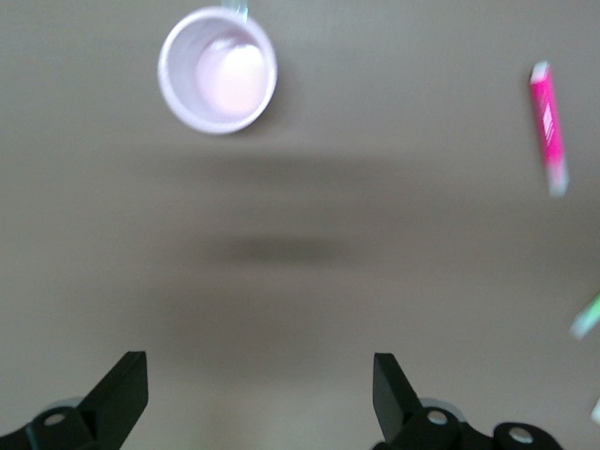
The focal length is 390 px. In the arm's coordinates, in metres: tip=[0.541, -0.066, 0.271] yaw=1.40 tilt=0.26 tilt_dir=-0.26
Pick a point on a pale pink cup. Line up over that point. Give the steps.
Pale pink cup: pixel (218, 70)
Going straight down, the gripper lands at: (281, 188)
Offset right in the picture ≈ -0.056 m
Offset up in the picture ≈ 0.121 m
Picture right, in the arm's axes = (cos(yaw), sin(yaw)) = (cos(1.40), sin(1.40)) = (0.170, 0.985)
Picture up, in the arm's axes = (-sin(yaw), cos(yaw)) = (-0.985, 0.170)
Move = offset right × picture right + offset up × picture up = -0.056 × (0.170, 0.985) + 0.121 × (-0.985, 0.170) = (-0.129, -0.035) m
Target = tip + move = (0.541, -0.066) + (-0.129, -0.035) = (0.412, -0.101) m
Length of the move = √((-0.129)² + (-0.035)²) = 0.134 m
Lined up before the move (within 0.02 m)? 0.134 ≥ 0.02, so no
